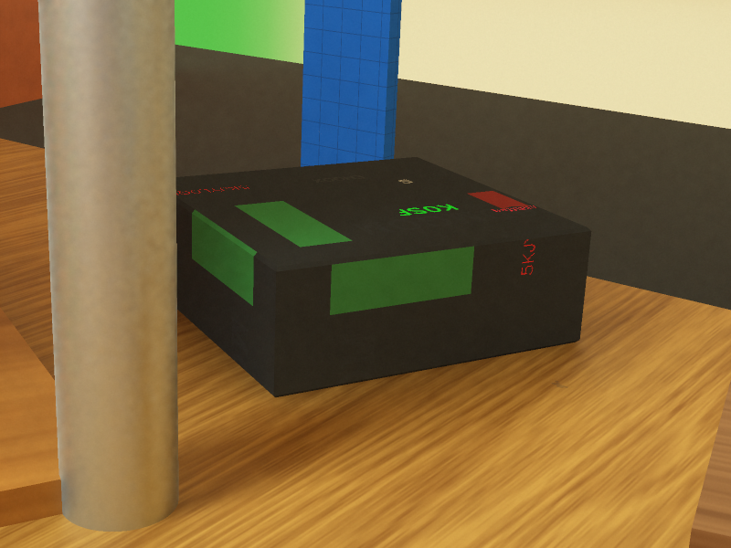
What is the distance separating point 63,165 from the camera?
176 mm

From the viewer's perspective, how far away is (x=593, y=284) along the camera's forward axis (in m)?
0.325

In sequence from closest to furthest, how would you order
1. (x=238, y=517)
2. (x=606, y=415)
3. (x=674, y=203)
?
(x=238, y=517)
(x=606, y=415)
(x=674, y=203)

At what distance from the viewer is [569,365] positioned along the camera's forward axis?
26.9cm

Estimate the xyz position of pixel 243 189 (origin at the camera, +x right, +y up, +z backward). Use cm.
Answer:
(-3.0, 2.1, -29.3)

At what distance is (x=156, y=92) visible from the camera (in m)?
0.175

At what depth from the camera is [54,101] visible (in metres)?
0.174

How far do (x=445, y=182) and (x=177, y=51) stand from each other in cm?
555.5

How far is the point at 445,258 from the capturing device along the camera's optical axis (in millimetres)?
256

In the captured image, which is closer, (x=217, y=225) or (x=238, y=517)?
(x=238, y=517)

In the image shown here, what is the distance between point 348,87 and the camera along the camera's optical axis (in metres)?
2.015

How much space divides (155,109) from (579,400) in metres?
0.119

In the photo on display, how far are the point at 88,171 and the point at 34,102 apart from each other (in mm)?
4350

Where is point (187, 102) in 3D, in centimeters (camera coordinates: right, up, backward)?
(-66.6, 64.2, -444.8)

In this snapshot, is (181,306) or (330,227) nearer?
(330,227)

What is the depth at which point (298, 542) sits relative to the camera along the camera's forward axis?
0.193 m

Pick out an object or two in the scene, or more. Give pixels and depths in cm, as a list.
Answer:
- box (372,270): 24.7 cm

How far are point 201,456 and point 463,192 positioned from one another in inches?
4.38
